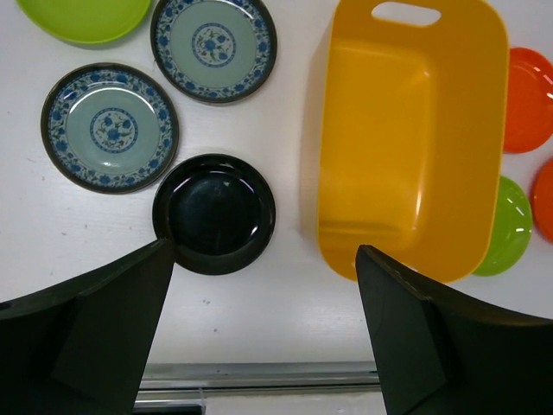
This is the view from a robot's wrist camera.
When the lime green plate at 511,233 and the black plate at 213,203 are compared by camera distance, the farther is the lime green plate.
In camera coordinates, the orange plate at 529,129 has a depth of 50.4 cm.
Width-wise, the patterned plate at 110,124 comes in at 14.9 cm.
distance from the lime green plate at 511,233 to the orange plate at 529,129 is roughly 15.9 cm
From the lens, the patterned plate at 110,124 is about 40.1 cm away.
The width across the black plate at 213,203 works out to 13.4 cm.
